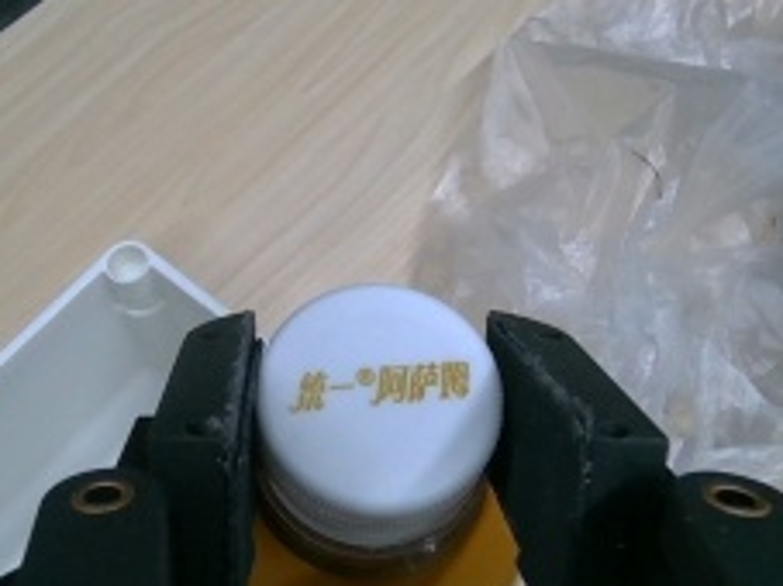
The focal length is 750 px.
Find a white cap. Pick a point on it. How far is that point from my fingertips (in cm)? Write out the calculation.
Where the fingertips would meet: at (371, 377), depth ≈ 11.4 cm
White cap: at (381, 377), depth ≈ 8.9 cm
Ahead = object depth − fingertip depth = 8.9 − 11.4 = -2.5 cm
Right of the fingertips ≈ -0.1 cm
Down from the fingertips ≈ -0.2 cm
Total distance = √(ahead² + right² + down²) = √((-2.5)² + (-0.1)² + (-0.2)²) = 2.5 cm
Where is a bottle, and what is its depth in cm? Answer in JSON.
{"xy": [384, 542], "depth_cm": 8.6}
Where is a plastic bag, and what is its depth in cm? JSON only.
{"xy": [736, 194], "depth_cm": 33.4}
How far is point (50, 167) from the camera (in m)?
0.41
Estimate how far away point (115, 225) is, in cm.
39.6
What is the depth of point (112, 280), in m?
0.30
